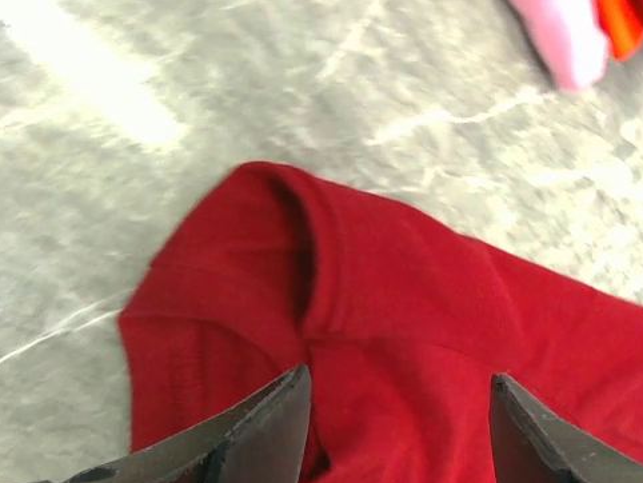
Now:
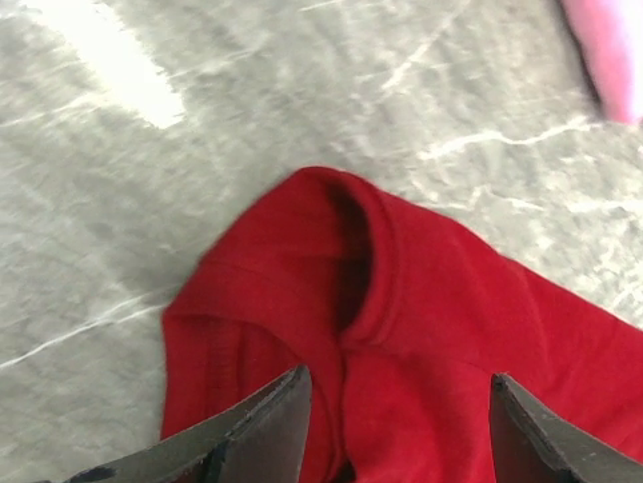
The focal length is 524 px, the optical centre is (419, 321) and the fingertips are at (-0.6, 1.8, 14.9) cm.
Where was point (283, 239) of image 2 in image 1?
[230, 236]
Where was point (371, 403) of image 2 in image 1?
[342, 391]
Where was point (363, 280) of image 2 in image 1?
[311, 270]
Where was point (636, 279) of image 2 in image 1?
[611, 248]
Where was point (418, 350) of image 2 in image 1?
[379, 334]
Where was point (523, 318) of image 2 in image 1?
[491, 296]
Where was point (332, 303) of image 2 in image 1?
[288, 295]
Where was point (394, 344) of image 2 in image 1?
[352, 331]
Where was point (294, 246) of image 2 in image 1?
[242, 242]
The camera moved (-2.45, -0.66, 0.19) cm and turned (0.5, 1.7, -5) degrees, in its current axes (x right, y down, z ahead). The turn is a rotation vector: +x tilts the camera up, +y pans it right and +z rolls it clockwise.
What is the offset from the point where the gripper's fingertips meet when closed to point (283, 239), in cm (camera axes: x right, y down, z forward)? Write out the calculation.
Same point in image 1: (230, 236)
Lens distortion: small
Corrected for the turn = (230, 236) rotated by (-0.5, -1.7, 5) degrees = (221, 223)
Shift in x = 221 − 283 = -62 px
Pixels from centre = 221 − 419 = -198 px
Depth = (focal length × move right − pixels from centre × move ahead) / shift = (524 × (-2.45) − (-198) × 0.19) / (-62) = (-1283.8 − (-37.62)) / (-62) = -1246.18 / (-62) = 20.1 cm
Right of the camera = (x − centre x) × depth / focal length = (283 − 419) × 20.1 / 524 = -5.2 cm
Down from the camera = (y − centre y) × depth / focal length = (239 − 321) × 20.1 / 524 = -3.1 cm
Offset = (right, down, depth) − fingertips = (-5.2, -3.1, 20.1) − (-0.6, 1.8, 14.9) = (-4.6, -4.9, 5.2) cm
Between the fingers? no
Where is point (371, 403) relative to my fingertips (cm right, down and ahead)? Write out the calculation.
Same point in image 1: (342, 391)
Lens distortion: small
Corrected for the turn = (342, 391) rotated by (-0.5, -1.7, 5) degrees = (320, 388)
Shift in x = 320 − 371 = -51 px
Pixels from centre = 320 − 419 = -99 px
Depth = (focal length × move right − pixels from centre × move ahead) / shift = (524 × (-2.45) − (-99) × 0.19) / (-51) = (-1283.8 − (-18.81)) / (-51) = -1264.99 / (-51) = 24.8 cm
Right of the camera = (x − centre x) × depth / focal length = (371 − 419) × 24.8 / 524 = -2.3 cm
Down from the camera = (y − centre y) × depth / focal length = (403 − 321) × 24.8 / 524 = 3.9 cm
Offset = (right, down, depth) − fingertips = (-2.3, 3.9, 24.8) − (-0.6, 1.8, 14.9) = (-1.7, 2.1, 9.9) cm
Between the fingers? no
